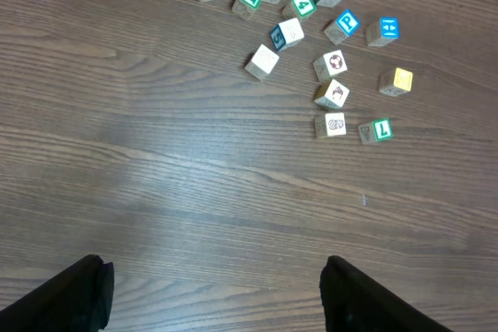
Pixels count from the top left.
measured fingertip distance to the green-faced cube at pixel (x=374, y=130) = 42.1 centimeters.
side shift to align with the white cube at pixel (x=264, y=60) = 7.7 centimeters to the right.
Aim at the white cube at pixel (x=264, y=60) image vertical direction = Up.
the white cube at pixel (x=264, y=60) approach-axis distance ahead of gripper = 34.7 centimeters.
